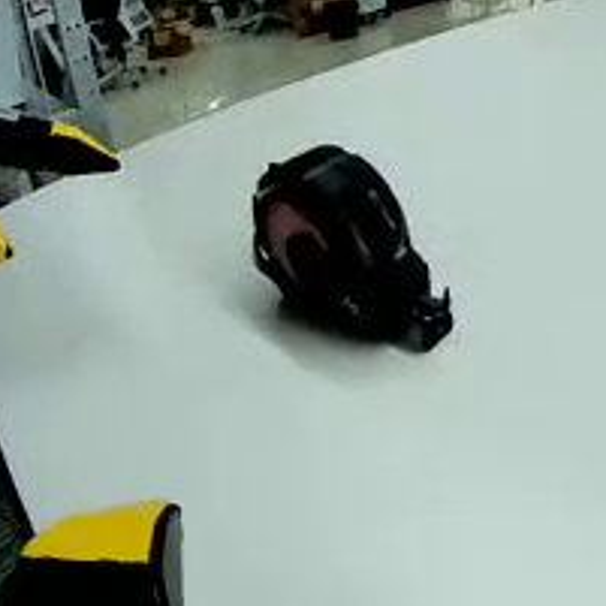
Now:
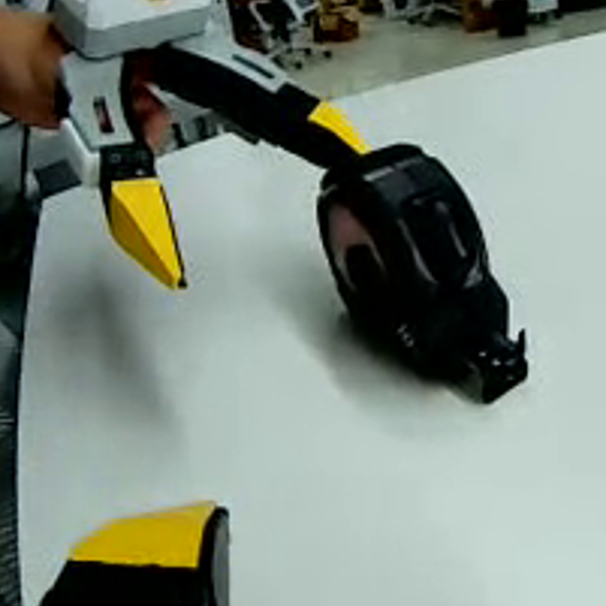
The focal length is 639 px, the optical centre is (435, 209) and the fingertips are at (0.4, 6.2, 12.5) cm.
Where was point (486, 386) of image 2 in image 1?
[423, 337]
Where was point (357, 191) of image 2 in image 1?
[298, 188]
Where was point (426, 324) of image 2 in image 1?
[367, 293]
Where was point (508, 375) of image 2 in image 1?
[438, 327]
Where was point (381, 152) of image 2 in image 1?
[311, 153]
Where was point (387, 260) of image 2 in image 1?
[331, 243]
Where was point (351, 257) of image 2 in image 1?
[292, 246]
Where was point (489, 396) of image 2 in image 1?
[426, 346]
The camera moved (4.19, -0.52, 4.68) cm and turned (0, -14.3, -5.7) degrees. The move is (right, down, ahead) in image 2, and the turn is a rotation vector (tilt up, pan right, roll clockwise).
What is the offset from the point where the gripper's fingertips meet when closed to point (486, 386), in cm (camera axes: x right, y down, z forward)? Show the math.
Match in image 1: (423, 337)
Lens distortion: small
Corrected for the turn = (423, 337) rotated by (0, 14.3, 5.7) degrees = (572, 346)
Shift in x = 572 − 486 = 86 px
Pixels from centre = 572 − 435 = 137 px
Depth = (focal length × move right − pixels from centre × move ahead) ÷ shift = (639 × 4.19 − 137 × 4.68) ÷ 86 = (2677.41 − 641.16) ÷ 86 = 2036.25 ÷ 86 = 23.7 cm
Right of the camera ≈ 2.0 cm
Down from the camera ≈ 6.8 cm
Offset = (right, down, depth) − fingertips = (2.0, 6.8, 23.7) − (0.4, 6.2, 12.5) = (1.6, 0.6, 11.2) cm
If I closed now, would that point be between the fingertips? no
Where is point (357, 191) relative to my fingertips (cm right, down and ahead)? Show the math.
Match in image 1: (298, 188)
Lens distortion: small
Corrected for the turn = (298, 188) rotated by (0, 14.3, 5.7) degrees = (462, 183)
Shift in x = 462 − 357 = 105 px
Pixels from centre = 462 − 435 = 27 px
Depth = (focal length × move right − pixels from centre × move ahead) ÷ shift = (639 × 4.19 − 27 × 4.68) ÷ 105 = (2677.41 − 126.36) ÷ 105 = 2551.05 ÷ 105 = 24.3 cm
Right of the camera = (x − centre x) × depth ÷ focal length = (357 − 435) × 24.3 ÷ 639 = -3.0 cm
Down from the camera = (y − centre y) × depth ÷ focal length = (191 − 209) × 24.3 ÷ 639 = -0.7 cm
Offset = (right, down, depth) − fingertips = (-3.0, -0.7, 24.3) − (0.4, 6.2, 12.5) = (-3.4, -6.9, 11.8) cm
If I closed now, would that point be between the fingertips? no
